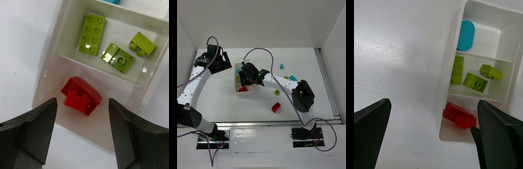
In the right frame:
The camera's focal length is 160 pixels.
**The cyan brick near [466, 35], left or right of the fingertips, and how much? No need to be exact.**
right by 6 centimetres

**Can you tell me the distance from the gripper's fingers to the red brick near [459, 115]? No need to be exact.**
~20 centimetres

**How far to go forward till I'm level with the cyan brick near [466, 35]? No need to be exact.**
~21 centimetres

